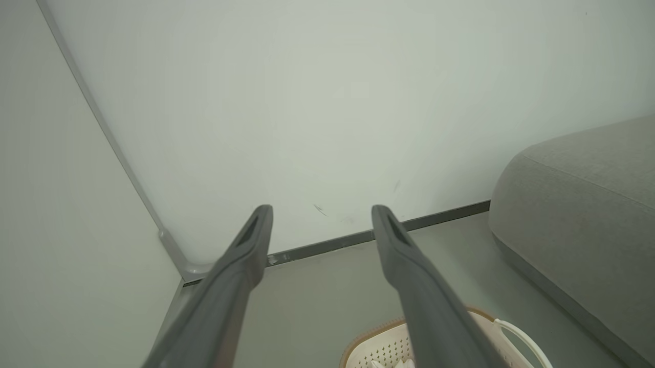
Tell me the distance from the camera to the seat near (579, 219). [meters] Just the number.
0.430
Let me know the depth of pixel (228, 14). [meters] Just the number.
0.574
More than 0.2 metres between the camera and pixel (110, 330)? True or false?
true
is the camera less than 0.23 metres away from the basket near (389, 348)
True or false?
false
quick check: pixel (147, 275) or pixel (208, 253) closer to cam?
pixel (147, 275)
